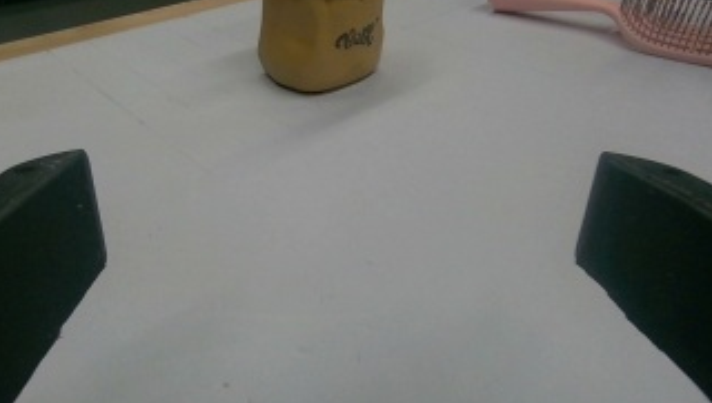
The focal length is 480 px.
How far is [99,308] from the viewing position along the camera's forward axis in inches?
6.56

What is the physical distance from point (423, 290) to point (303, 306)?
0.149ft

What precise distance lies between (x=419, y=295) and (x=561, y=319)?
1.99 inches

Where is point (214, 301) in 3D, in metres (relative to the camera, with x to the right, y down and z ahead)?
(-0.052, 0.037, 0.173)

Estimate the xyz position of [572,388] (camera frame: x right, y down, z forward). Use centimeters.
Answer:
(6.8, 5.9, 15.7)

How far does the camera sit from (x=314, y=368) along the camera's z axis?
0.155 meters

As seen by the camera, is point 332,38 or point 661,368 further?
point 332,38

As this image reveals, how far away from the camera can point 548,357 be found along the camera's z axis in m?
0.166

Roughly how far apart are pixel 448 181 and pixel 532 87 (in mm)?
132

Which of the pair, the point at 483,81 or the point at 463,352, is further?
the point at 483,81

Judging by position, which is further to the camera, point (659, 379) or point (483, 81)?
point (483, 81)

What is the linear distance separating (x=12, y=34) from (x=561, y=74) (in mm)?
1631

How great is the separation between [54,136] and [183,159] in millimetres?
79

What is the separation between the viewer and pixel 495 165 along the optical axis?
0.834 feet

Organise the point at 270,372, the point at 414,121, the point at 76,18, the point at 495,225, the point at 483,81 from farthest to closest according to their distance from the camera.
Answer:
the point at 76,18 > the point at 483,81 > the point at 414,121 > the point at 495,225 > the point at 270,372

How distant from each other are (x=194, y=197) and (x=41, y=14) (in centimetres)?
160.9

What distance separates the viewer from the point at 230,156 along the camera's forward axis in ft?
0.810

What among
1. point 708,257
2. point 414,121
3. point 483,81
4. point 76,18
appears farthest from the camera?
point 76,18

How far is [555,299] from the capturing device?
0.186 meters

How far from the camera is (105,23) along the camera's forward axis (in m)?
0.432

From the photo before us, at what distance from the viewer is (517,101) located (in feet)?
1.028

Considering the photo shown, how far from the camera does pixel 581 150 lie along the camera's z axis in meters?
0.271

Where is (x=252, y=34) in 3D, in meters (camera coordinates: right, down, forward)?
(-0.085, -0.137, 0.389)
